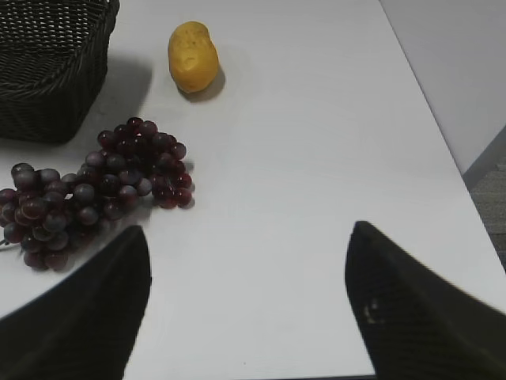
**Question:** Which one is farther, camera-wise: the grapes located at 95,186 or the mango located at 192,56?
**Answer:** the mango

**Question:** How wide should I open the fingers to get around the mango located at 192,56?
**Answer:** 5.7 cm

**Question:** From end to end, how long is the mango located at 192,56?
**Answer:** 8.7 cm

**Question:** How far does the mango located at 192,56 sit from the grapes located at 95,186?
**Answer:** 19.9 cm

